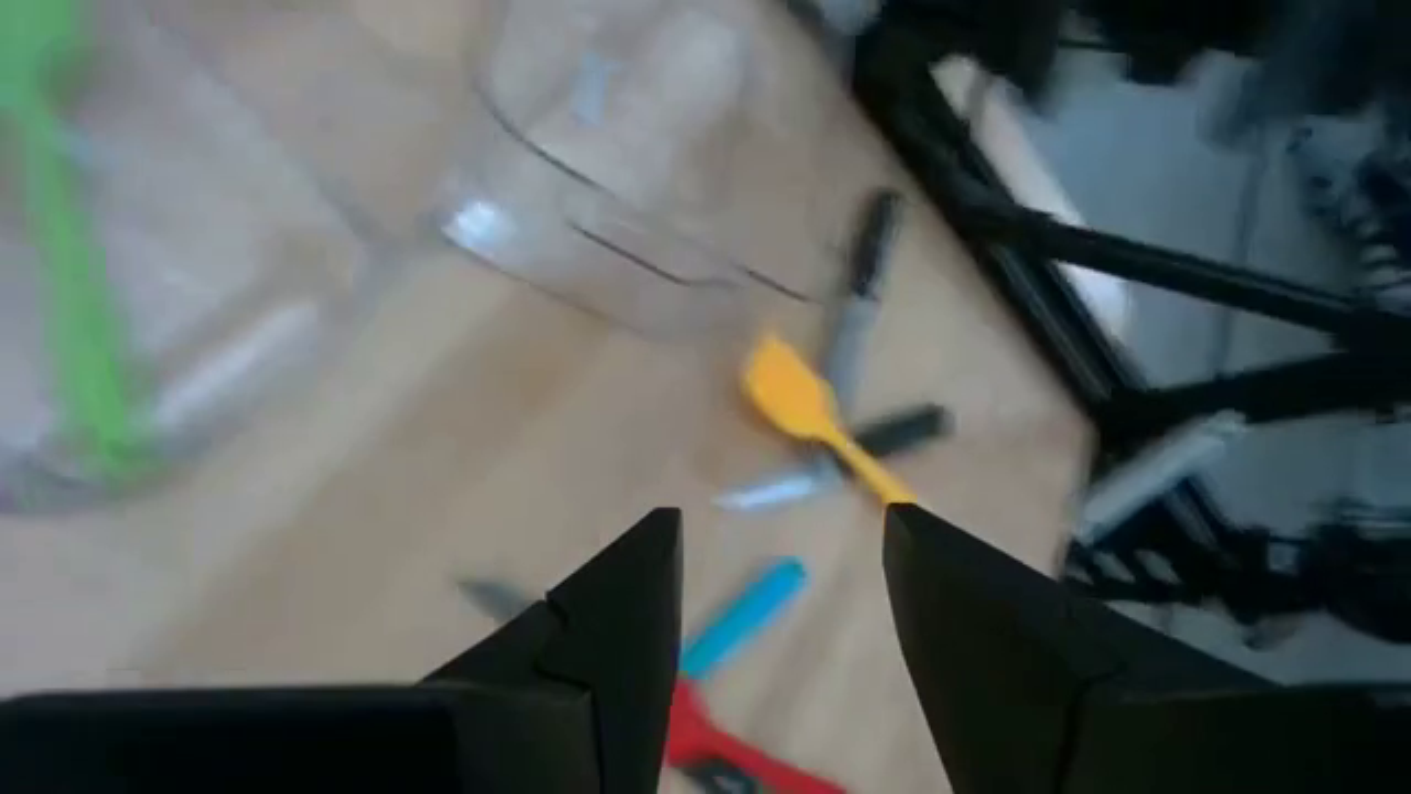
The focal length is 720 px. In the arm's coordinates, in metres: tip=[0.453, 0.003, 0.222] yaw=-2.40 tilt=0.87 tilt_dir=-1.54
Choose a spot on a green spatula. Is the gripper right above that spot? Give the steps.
Green spatula: pixel (67, 254)
Where the gripper would land: (396, 574)
Gap right in the picture: about -0.117 m
Gap up in the picture: about 0.102 m
Picture right, in the arm's axes = (cos(yaw), sin(yaw)) = (cos(-2.40), sin(-2.40)) = (-0.737, -0.675)
Picture up, in the arm's axes = (-sin(yaw), cos(yaw)) = (0.675, -0.737)
Move = gap right * picture right + gap up * picture up = -0.117 * (-0.737, -0.675) + 0.102 * (0.675, -0.737) = (0.155, 0.004) m
Goal = tip + move = (0.453, 0.003) + (0.155, 0.004) = (0.608, 0.007) m
Length of the move = sqrt(0.155^2 + 0.004^2) = 0.155 m
Lined up (within 0.02 m)? 0.155 >= 0.02, so no
